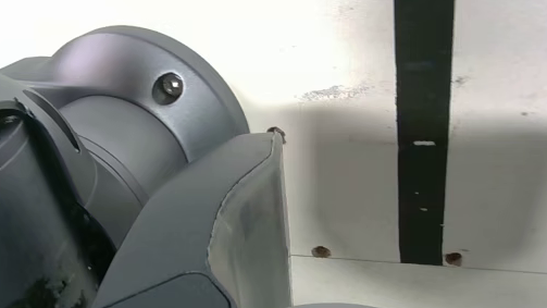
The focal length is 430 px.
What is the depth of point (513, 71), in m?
0.15
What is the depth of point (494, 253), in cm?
19.4
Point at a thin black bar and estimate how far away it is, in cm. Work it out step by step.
Pixel: (423, 47)
Endpoints: (396, 88), (450, 90)
Size in the image = √((450 − 396)² + (90 − 88)²) = 54 px
True size ≈ 2.0 cm
Distance from the camera = focal length × true size ÷ size in the image = 430 × 2.0 ÷ 54 = 15.9 cm
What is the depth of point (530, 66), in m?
0.15
